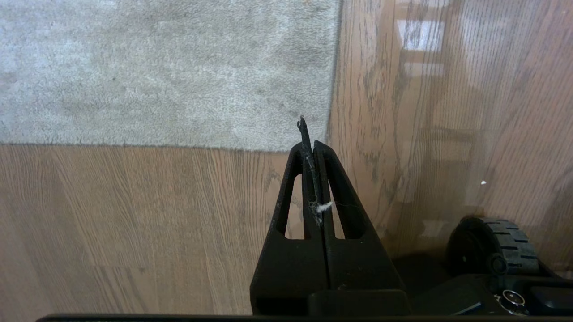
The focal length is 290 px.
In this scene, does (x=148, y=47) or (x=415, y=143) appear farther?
(x=415, y=143)

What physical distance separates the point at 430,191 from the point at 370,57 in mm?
264

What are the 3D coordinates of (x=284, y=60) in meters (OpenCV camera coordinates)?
(-0.002, -0.155, 0.422)

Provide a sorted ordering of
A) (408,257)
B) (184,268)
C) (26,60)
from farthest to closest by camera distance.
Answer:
1. (184,268)
2. (408,257)
3. (26,60)

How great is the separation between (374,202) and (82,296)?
0.708 metres

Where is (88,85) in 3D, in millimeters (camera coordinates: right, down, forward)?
(-315, -130, 457)

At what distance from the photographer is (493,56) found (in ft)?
1.385

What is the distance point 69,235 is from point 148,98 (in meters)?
0.380

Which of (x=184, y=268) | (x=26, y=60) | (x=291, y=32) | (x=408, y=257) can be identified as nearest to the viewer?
(x=291, y=32)

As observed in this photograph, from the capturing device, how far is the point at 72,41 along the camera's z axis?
1.411 feet

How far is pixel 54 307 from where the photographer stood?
70.0 centimetres

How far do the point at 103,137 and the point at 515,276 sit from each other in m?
0.655

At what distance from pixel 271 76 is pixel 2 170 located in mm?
551

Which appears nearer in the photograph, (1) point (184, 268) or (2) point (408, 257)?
(2) point (408, 257)

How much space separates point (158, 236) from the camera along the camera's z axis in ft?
1.939

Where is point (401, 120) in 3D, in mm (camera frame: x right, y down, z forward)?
(188, -74, 469)

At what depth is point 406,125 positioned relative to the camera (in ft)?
1.548

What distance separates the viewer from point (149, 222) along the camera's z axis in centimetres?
57.7

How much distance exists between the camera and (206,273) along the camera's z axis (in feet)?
2.047

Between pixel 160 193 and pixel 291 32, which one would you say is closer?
pixel 291 32

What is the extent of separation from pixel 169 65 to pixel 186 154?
5.89 inches

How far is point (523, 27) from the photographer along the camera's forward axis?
0.405 m

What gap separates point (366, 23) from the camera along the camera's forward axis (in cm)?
41.2
